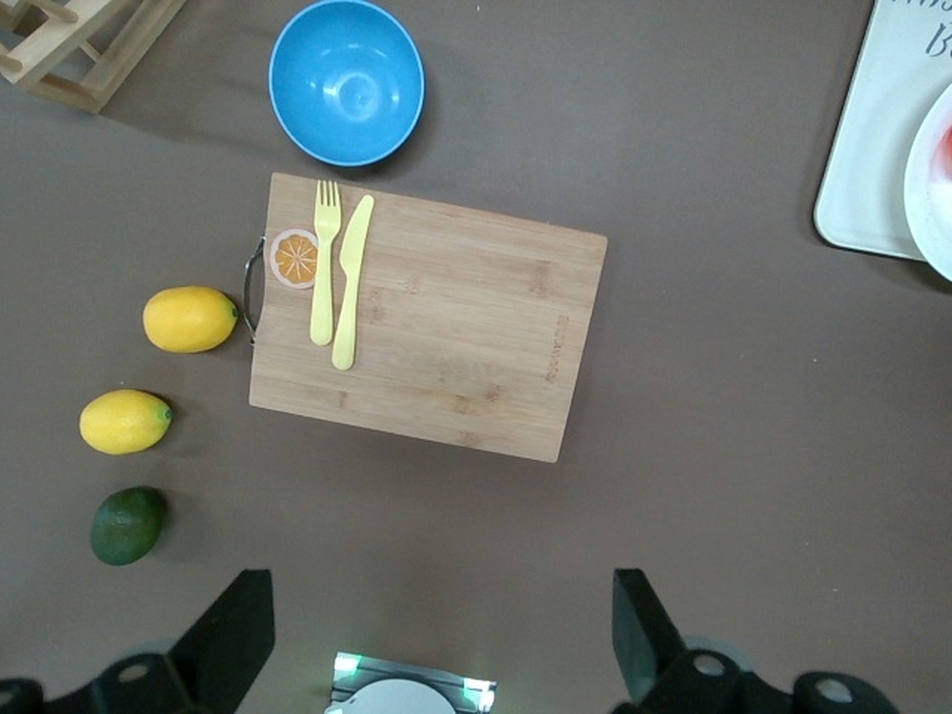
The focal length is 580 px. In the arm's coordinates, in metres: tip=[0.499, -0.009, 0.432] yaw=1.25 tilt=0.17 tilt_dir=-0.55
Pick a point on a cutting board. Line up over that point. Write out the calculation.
Cutting board: pixel (478, 298)
Spot straight below the gripper: (486, 318)
Gap right in the picture ≈ -0.008 m
Gap up in the picture ≈ 0.020 m
Picture right, in the arm's axes = (cos(yaw), sin(yaw)) = (cos(1.25), sin(1.25)) = (0.315, 0.949)
Picture up, in the arm's axes = (-sin(yaw), cos(yaw)) = (-0.949, 0.315)
Move = gap right × picture right + gap up × picture up = -0.008 × (0.315, 0.949) + 0.020 × (-0.949, 0.315) = (-0.022, -0.001) m
Target = tip + move = (0.499, -0.009) + (-0.022, -0.001) = (0.477, -0.010) m
Distance to move = √((-0.022)² + (-0.001)²) = 0.022 m
Lined up to begin with (within 0.02 m)? 0.022 ≥ 0.02, so no
